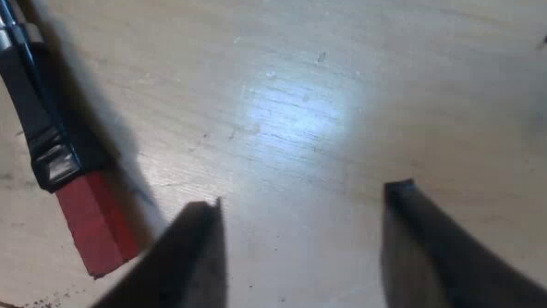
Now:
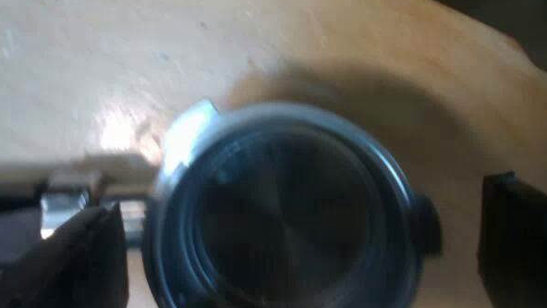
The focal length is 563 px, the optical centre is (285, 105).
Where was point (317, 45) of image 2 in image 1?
out of view
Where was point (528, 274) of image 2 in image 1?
on the gripper
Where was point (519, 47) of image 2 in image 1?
out of view
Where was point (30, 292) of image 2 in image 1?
on the gripper
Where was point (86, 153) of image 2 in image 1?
out of view
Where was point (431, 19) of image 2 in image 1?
out of view
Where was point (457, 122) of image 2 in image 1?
out of view
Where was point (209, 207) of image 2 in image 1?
out of view
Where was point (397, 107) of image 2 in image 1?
out of view
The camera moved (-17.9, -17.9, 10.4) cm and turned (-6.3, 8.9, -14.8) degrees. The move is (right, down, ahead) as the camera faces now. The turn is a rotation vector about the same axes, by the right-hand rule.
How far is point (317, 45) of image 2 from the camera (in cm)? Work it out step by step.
Same point in image 1: out of view, so can't triangulate
Depth ≈ 15.6 cm
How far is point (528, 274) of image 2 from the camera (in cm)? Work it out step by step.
Same point in image 1: it moves with the camera, so can't triangulate
Depth ≈ 8.6 cm
